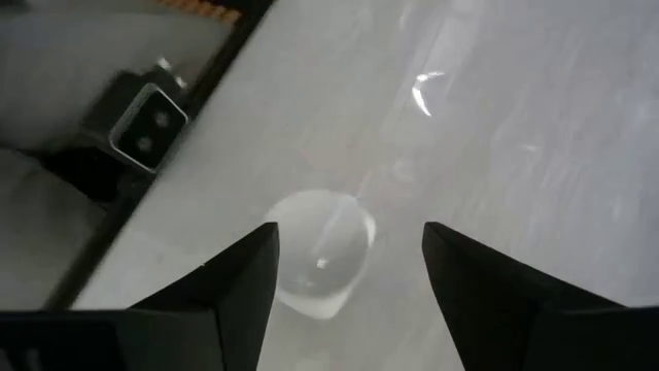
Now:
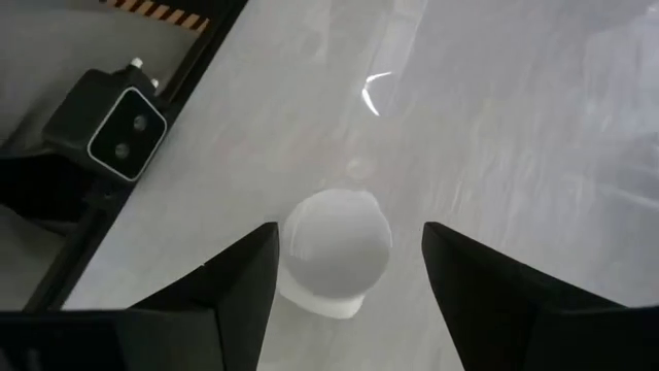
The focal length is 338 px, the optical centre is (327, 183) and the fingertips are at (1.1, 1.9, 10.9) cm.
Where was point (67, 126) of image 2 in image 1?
[101, 121]
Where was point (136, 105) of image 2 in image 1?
[159, 103]
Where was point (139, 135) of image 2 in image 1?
[161, 130]
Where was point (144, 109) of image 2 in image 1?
[167, 107]
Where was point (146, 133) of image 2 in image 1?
[168, 128]
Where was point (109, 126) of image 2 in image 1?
[134, 122]
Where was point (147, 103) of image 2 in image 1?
[170, 101]
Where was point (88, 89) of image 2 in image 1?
[119, 89]
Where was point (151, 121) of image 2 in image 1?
[173, 117]
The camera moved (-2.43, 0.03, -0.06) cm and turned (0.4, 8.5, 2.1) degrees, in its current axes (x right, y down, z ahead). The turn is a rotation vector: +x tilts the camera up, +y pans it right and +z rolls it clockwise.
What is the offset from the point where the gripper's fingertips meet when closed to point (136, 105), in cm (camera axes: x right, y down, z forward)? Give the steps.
Match in image 1: (159, 103)
Lens distortion: small
With the camera's turn undone = (159, 103) rotated by (-0.4, -8.5, -2.1) degrees = (88, 106)
Parallax in x = 88 - 136 = -48 px
Pixels from centre = 88 - 327 = -239 px
Depth = (focal length × move right - pixels from centre × move ahead) / parallax = (338 × (-2.43) - (-239) × (-0.06)) / (-48) = (-821.34 - 14.34) / (-48) = -835.68 / (-48) = 17.4 cm
Right of the camera ≈ -10.0 cm
Down from the camera ≈ -4.0 cm
Offset = (right, down, depth) - fingertips = (-10.0, -4.0, 17.4) - (1.1, 1.9, 10.9) = (-11.1, -5.9, 6.5) cm
Between the fingers? no
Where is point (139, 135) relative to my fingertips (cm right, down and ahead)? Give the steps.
Match in image 1: (161, 130)
Lens distortion: small
With the camera's turn undone = (161, 130) rotated by (-0.4, -8.5, -2.1) degrees = (92, 135)
Parallax in x = 92 - 139 = -47 px
Pixels from centre = 92 - 327 = -235 px
Depth = (focal length × move right - pixels from centre × move ahead) / parallax = (338 × (-2.43) - (-235) × (-0.06)) / (-47) = (-821.34 - 14.1) / (-47) = -835.44 / (-47) = 17.8 cm
Right of the camera = (x - centre x) × depth / focal length = (139 - 327) × 17.8 / 338 = -9.9 cm
Down from the camera = (y - centre y) × depth / focal length = (135 - 183) × 17.8 / 338 = -2.5 cm
Offset = (right, down, depth) - fingertips = (-9.9, -2.5, 17.8) - (1.1, 1.9, 10.9) = (-11.0, -4.4, 6.9) cm
Between the fingers? no
